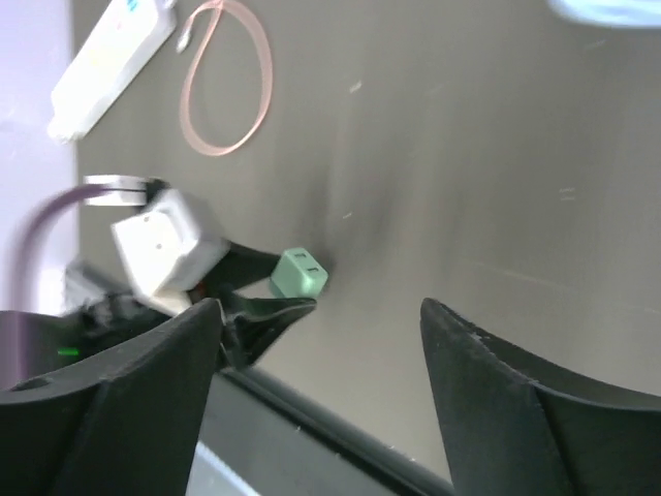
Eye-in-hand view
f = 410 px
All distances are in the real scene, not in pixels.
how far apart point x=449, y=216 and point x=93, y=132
approximately 24.0 in
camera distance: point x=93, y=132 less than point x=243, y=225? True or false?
false
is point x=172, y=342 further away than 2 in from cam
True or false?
true
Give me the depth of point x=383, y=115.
approximately 12.7 in
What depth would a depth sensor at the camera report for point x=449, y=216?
approximately 11.8 in
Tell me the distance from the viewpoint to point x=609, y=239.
approximately 9.4 in
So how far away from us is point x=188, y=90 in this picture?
approximately 18.8 in
